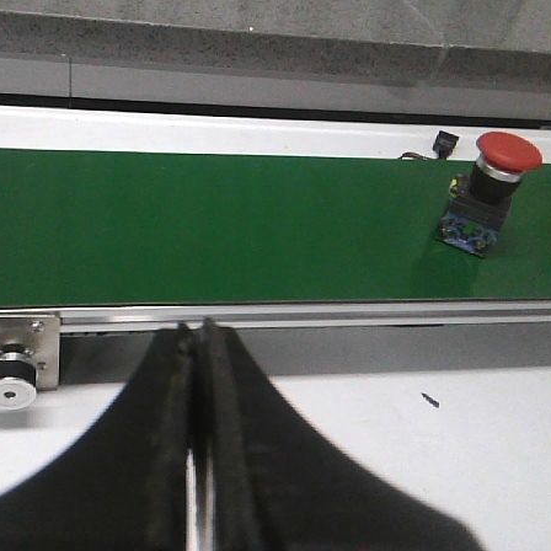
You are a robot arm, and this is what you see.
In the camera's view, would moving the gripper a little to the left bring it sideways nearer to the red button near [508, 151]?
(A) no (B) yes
A

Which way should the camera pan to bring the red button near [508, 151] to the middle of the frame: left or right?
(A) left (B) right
B

